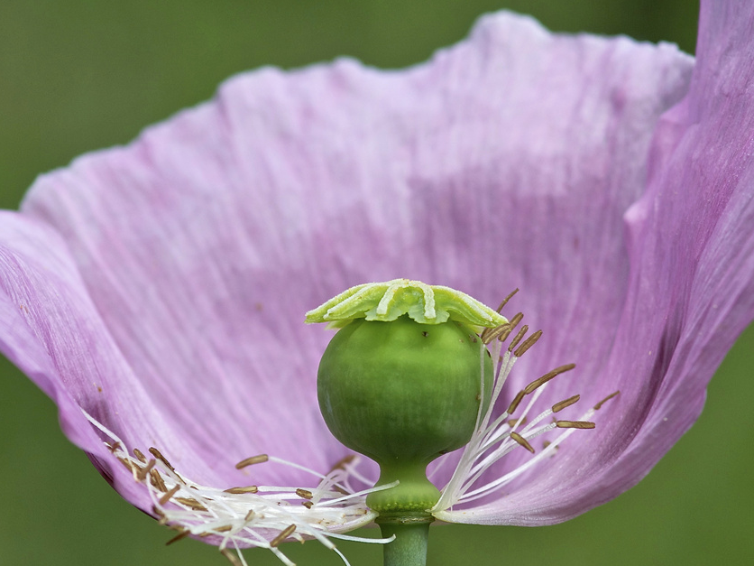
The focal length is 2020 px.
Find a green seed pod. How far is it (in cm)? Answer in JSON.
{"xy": [402, 380], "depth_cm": 16.4}
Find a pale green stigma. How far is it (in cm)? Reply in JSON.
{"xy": [405, 304], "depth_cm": 16.7}
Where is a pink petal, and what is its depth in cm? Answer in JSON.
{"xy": [362, 211], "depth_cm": 20.0}
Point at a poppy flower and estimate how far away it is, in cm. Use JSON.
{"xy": [407, 199], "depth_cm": 20.0}
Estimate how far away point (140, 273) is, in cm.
19.5
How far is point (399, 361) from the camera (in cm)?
16.4
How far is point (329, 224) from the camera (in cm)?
20.1
